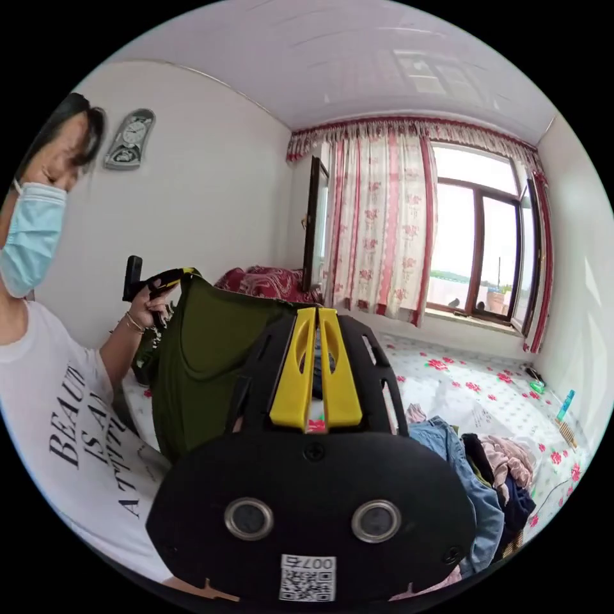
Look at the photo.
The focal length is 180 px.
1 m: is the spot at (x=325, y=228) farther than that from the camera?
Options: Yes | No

Yes

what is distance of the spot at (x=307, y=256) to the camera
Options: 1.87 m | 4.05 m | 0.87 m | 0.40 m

1.87 m

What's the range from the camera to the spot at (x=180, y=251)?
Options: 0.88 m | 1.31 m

1.31 m

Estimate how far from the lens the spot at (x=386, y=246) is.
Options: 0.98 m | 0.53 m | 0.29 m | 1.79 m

1.79 m

